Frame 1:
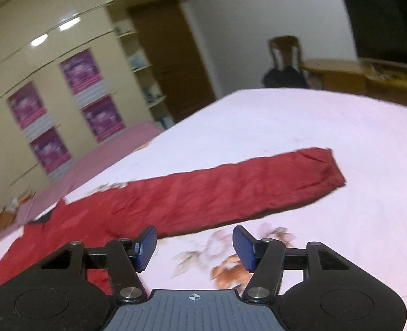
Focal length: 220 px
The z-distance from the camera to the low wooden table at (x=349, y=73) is 1.02 metres.
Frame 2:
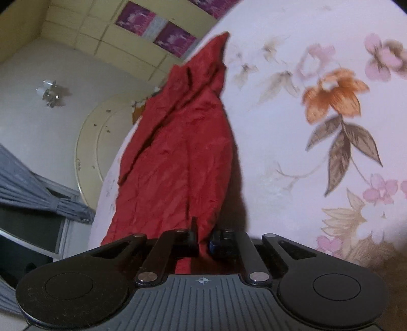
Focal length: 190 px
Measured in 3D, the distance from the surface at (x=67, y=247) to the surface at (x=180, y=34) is 2.63 metres.
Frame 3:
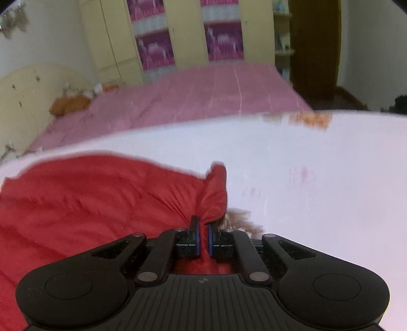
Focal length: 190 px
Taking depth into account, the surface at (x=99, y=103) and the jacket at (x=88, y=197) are 1.52 metres apart.
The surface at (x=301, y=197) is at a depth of 0.16 metres.
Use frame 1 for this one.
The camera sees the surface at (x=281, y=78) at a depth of 1.71 metres.
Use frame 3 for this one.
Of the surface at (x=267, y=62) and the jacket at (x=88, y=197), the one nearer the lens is the jacket at (x=88, y=197).
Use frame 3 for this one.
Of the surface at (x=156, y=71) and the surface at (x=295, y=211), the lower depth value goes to the surface at (x=295, y=211).
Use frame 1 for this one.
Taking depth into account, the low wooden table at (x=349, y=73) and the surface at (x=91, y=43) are 2.33 metres apart.
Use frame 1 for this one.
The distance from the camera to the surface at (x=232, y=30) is 2.27 metres.
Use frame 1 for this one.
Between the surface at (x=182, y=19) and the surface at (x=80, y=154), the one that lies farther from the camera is the surface at (x=182, y=19).
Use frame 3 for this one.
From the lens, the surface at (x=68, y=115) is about 1.22 metres away.
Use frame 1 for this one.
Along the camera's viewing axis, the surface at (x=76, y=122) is 2.02 metres out.
